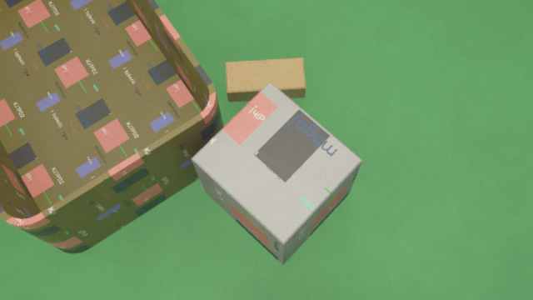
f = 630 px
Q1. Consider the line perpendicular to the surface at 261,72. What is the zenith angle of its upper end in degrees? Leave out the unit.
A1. 0

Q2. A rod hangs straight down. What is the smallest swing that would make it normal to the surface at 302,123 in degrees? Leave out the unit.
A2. 0

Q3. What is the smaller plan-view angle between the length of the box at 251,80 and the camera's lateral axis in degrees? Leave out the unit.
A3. 3

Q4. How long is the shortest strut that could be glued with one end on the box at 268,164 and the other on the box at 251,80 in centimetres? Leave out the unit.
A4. 1.9

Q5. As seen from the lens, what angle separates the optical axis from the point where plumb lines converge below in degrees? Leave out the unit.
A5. 19

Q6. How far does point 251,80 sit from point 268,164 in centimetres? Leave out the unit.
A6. 9.2

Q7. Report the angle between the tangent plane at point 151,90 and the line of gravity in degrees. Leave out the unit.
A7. 90

